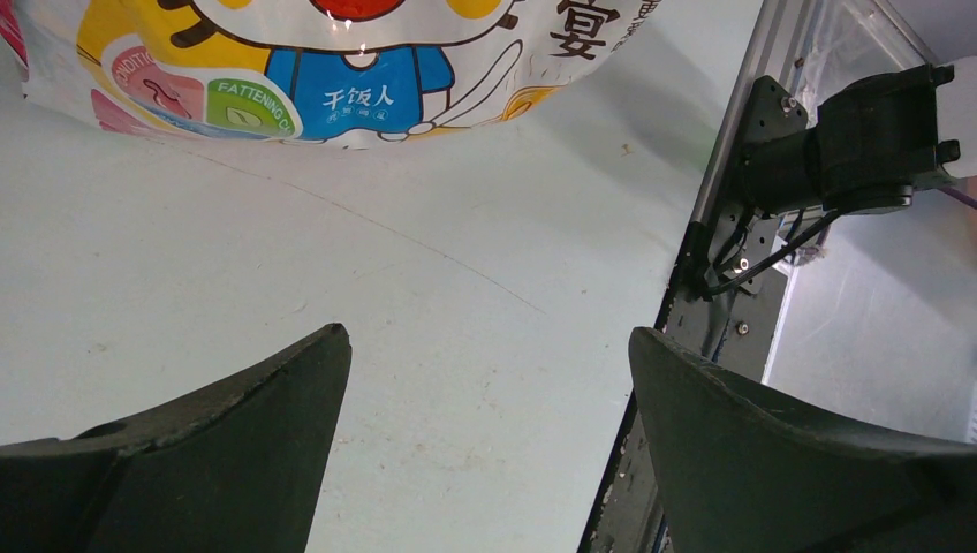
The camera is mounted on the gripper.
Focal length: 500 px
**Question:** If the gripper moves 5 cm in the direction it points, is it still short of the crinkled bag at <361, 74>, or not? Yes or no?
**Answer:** yes

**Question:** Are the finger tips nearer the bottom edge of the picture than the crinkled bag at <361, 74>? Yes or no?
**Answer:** yes

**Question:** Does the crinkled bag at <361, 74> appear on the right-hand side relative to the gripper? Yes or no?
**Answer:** no

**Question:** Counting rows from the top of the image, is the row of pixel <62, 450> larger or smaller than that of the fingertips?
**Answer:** larger

